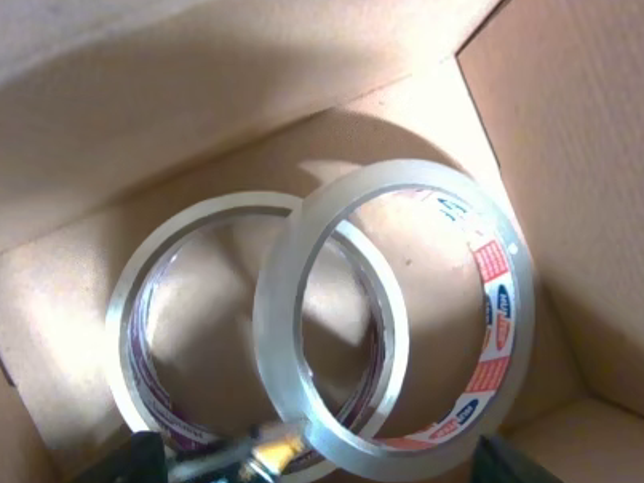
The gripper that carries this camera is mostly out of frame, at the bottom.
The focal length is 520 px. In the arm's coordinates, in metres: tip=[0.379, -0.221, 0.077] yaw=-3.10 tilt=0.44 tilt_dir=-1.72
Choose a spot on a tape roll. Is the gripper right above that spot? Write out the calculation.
Tape roll: pixel (411, 458)
Spot straight below the gripper: (297, 402)
Gap right in the picture ≈ 0.033 m
Gap up in the picture ≈ -0.018 m
Picture right, in the arm's axes = (cos(yaw), sin(yaw)) = (cos(-3.10), sin(-3.10)) = (-0.999, -0.042)
Picture up, in the arm's axes = (-sin(yaw), cos(yaw)) = (0.042, -0.999)
Move = gap right × picture right + gap up × picture up = 0.033 × (-0.999, -0.042) + (-0.018) × (0.042, -0.999) = (-0.034, 0.017) m
Target = tip + move = (0.379, -0.221) + (-0.034, 0.017) = (0.345, -0.204) m
Distance to move = √((-0.034)² + 0.017²) = 0.038 m
Lined up (within 0.02 m)? 0.038 ≥ 0.02, so no
